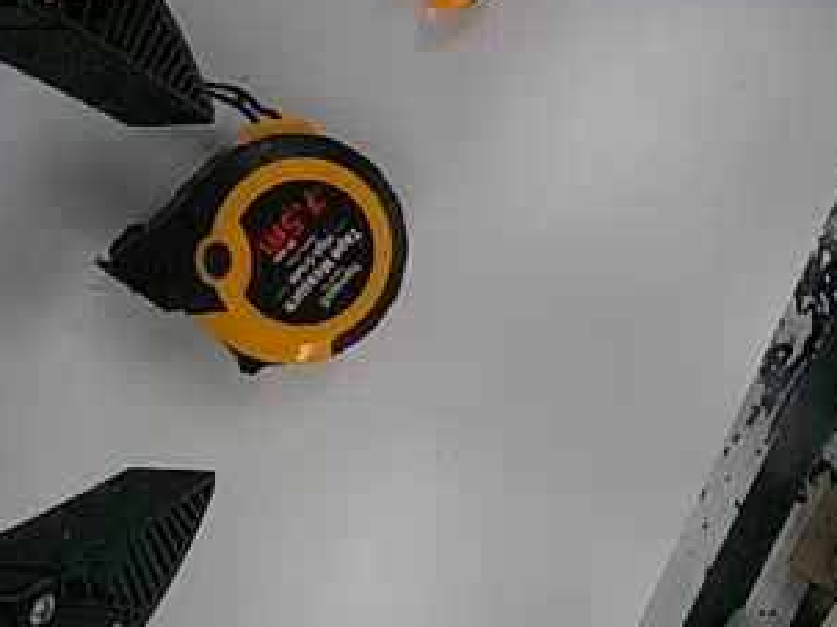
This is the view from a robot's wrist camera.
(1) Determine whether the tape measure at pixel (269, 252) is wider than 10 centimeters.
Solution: no
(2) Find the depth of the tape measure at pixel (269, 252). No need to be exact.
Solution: I'd say 18 centimeters.
